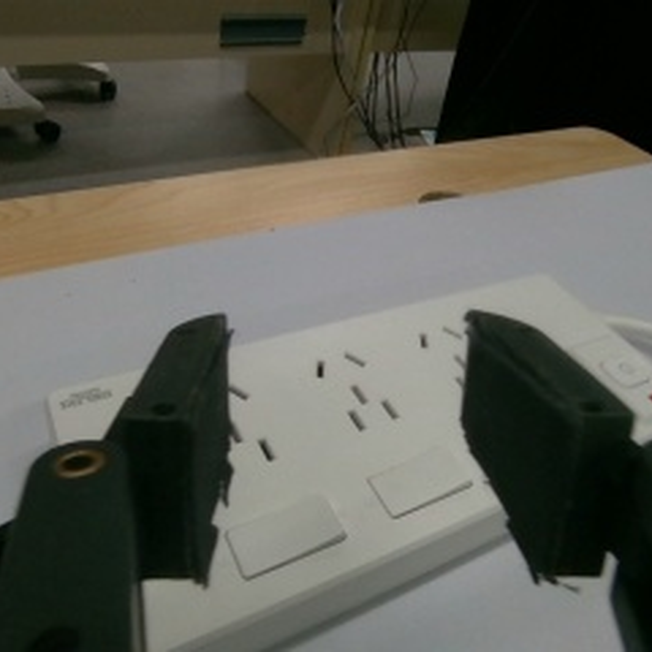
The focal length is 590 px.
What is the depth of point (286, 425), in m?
0.181
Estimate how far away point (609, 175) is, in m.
0.402
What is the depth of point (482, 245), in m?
0.315
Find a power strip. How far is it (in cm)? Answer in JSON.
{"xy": [362, 503], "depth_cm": 16.4}
